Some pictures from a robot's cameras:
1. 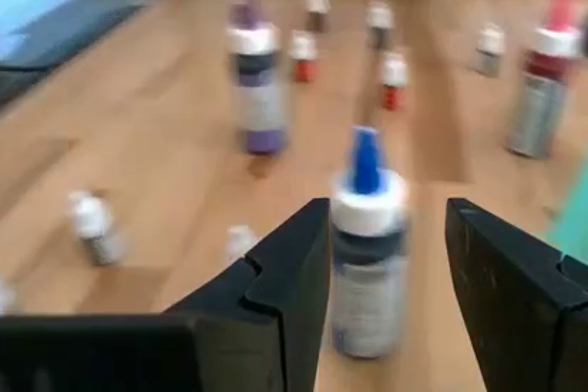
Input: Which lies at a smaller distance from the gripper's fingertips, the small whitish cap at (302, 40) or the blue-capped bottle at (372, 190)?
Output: the blue-capped bottle
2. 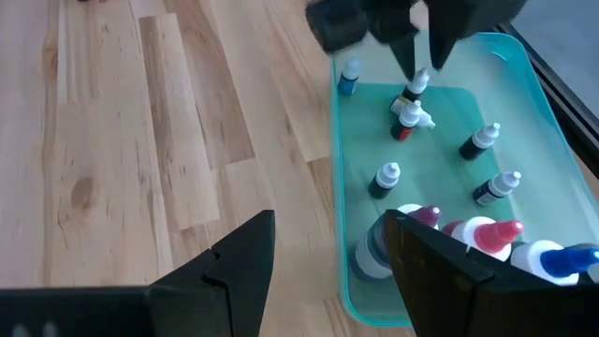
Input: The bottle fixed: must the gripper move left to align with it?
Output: no
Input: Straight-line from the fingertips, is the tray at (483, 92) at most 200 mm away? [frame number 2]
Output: no
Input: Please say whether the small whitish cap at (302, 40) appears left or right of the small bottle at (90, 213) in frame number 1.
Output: right
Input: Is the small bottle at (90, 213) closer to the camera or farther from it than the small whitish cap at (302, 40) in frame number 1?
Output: closer
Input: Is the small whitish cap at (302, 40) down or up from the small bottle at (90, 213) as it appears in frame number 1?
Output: up
